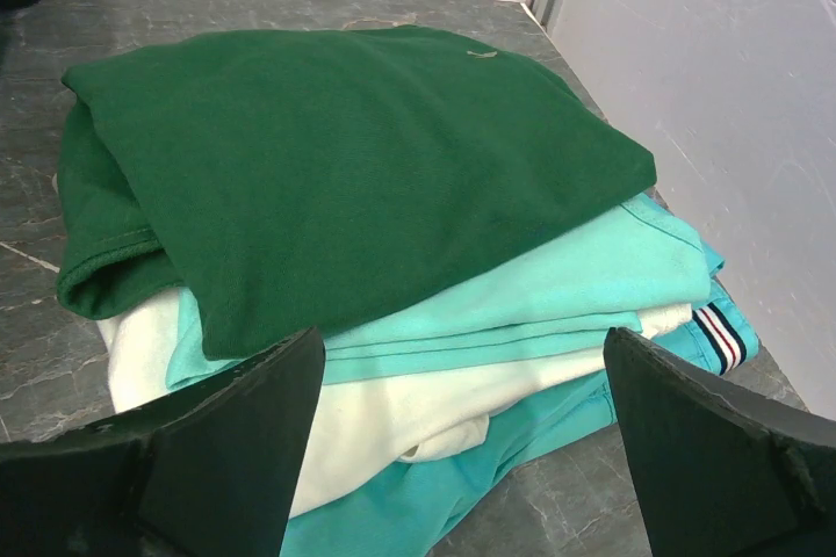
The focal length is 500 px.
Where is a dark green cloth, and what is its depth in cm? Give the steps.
Pixel: (311, 173)
Edges: (61, 199), (652, 183)
Size in the image = sqrt((652 - 61)**2 + (199 - 183)**2) = 591 px
Physical size ~ 25.7 cm
Distance from the camera = focal length * physical size / size in the image = 500 * 25.7 / 591 = 21.7 cm
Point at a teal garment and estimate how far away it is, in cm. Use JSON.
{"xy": [533, 310], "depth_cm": 21.0}
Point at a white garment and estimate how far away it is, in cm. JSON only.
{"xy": [410, 418], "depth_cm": 18.8}
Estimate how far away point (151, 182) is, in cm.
18.8
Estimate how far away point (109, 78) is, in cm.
23.2
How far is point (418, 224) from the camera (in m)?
0.209
